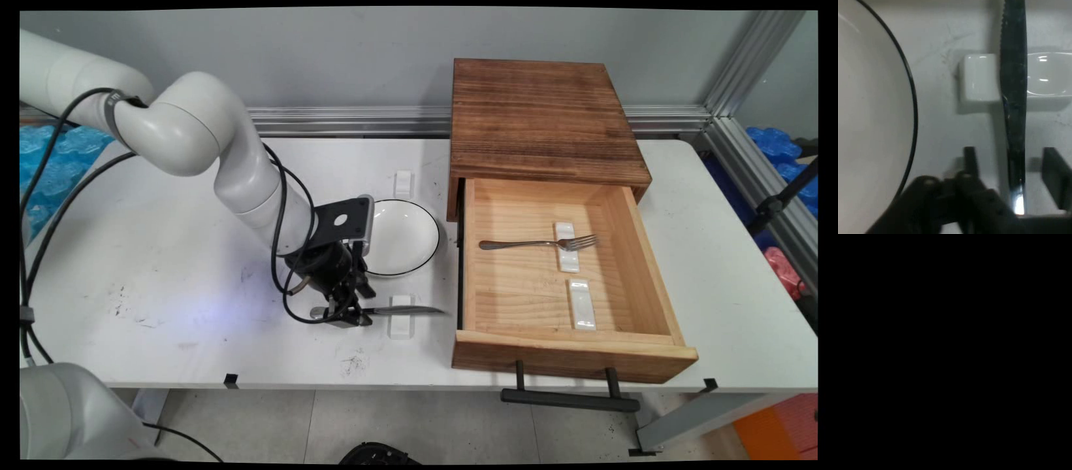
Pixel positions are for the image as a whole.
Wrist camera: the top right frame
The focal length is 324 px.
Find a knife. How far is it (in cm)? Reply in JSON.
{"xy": [1014, 84], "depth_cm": 19.6}
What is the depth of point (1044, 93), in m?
0.197
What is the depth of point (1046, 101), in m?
0.201
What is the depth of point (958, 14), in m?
0.219
